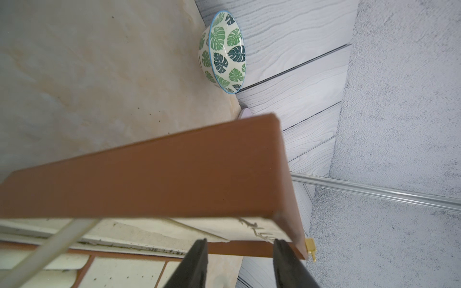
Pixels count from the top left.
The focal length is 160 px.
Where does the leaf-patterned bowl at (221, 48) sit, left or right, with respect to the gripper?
Left
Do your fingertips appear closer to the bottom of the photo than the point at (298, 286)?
No
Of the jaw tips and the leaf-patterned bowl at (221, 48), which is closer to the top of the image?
The leaf-patterned bowl at (221, 48)
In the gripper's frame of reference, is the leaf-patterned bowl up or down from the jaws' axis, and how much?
11.3 centimeters up
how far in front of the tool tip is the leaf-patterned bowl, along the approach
Approx. 27.6 centimeters
